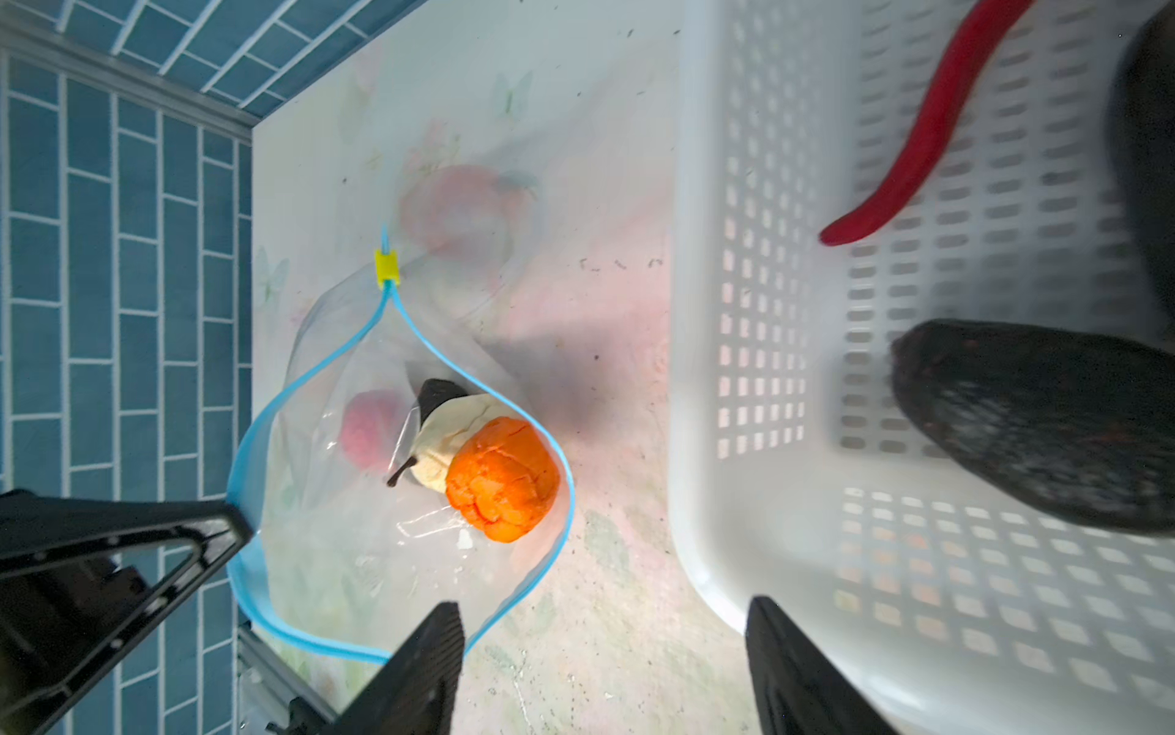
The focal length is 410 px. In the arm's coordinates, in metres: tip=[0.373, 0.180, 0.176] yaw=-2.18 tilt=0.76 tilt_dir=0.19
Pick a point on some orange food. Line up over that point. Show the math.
Orange food: at (503, 473)
Spot straight below the gripper: (676, 556)
Error right in the picture ~ -0.104 m
Error up in the picture ~ 0.013 m
Picture right, in the arm's axes = (cos(yaw), sin(yaw)) = (cos(-2.18), sin(-2.18)) = (-0.572, -0.820)
Picture up, in the arm's axes = (-sin(yaw), cos(yaw)) = (0.820, -0.572)
Move = error right * picture right + error up * picture up = -0.104 * (-0.572, -0.820) + 0.013 * (0.820, -0.572) = (0.070, 0.078) m
New position = tip + move = (0.373, 0.180) + (0.070, 0.078) = (0.443, 0.258) m
Distance to move = sqrt(0.070**2 + 0.078**2) = 0.105 m
Lined up before moving (within 0.02 m)? 0.105 >= 0.02, so no
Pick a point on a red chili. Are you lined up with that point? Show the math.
Red chili: at (961, 62)
Spot straight below the gripper: (676, 556)
Error right in the picture ~ 0.085 m
Error up in the picture ~ 0.172 m
Picture right, in the arm's axes = (cos(yaw), sin(yaw)) = (cos(-2.18), sin(-2.18)) = (-0.572, -0.820)
Picture up, in the arm's axes = (-sin(yaw), cos(yaw)) = (0.820, -0.572)
Move = error right * picture right + error up * picture up = 0.085 * (-0.572, -0.820) + 0.172 * (0.820, -0.572) = (0.092, -0.168) m
New position = tip + move = (0.373, 0.180) + (0.092, -0.168) = (0.465, 0.012) m
Distance to move = sqrt(0.092**2 + (-0.168)**2) = 0.192 m
Lined up (within 0.02 m)? 0.192 >= 0.02, so no
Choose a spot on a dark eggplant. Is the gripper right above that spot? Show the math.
Dark eggplant: at (1042, 407)
Spot straight below the gripper: (676, 556)
Error right in the picture ~ 0.097 m
Error up in the picture ~ 0.046 m
Picture right, in the arm's axes = (cos(yaw), sin(yaw)) = (cos(-2.18), sin(-2.18)) = (-0.572, -0.820)
Picture up, in the arm's axes = (-sin(yaw), cos(yaw)) = (0.820, -0.572)
Move = error right * picture right + error up * picture up = 0.097 * (-0.572, -0.820) + 0.046 * (0.820, -0.572) = (-0.018, -0.106) m
New position = tip + move = (0.373, 0.180) + (-0.018, -0.106) = (0.355, 0.074) m
Distance to move = sqrt((-0.018)**2 + (-0.106)**2) = 0.108 m
Lined up (within 0.02 m)? 0.108 >= 0.02, so no
